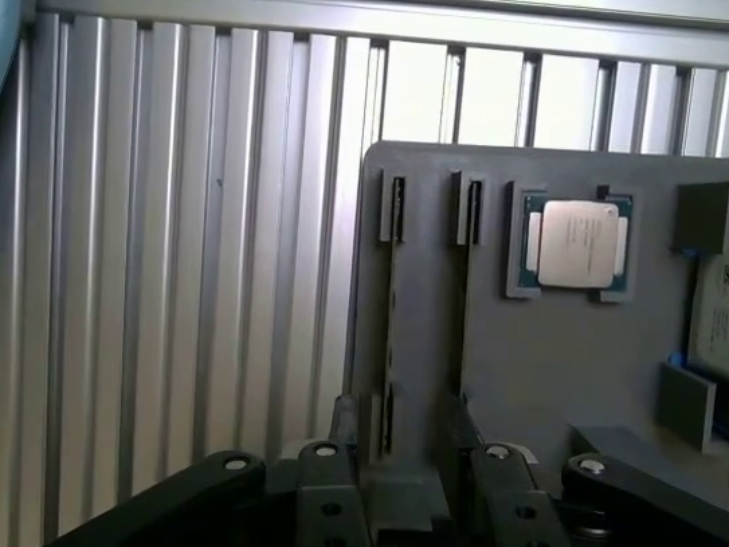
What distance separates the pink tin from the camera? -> not found
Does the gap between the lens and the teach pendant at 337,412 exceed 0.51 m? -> not visible
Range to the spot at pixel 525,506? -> 0.085 m
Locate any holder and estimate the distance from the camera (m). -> 532,363, 0.278 m
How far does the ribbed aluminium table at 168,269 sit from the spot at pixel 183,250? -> 0.013 m
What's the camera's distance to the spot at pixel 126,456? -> 0.287 m
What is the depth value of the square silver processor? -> 0.259 m
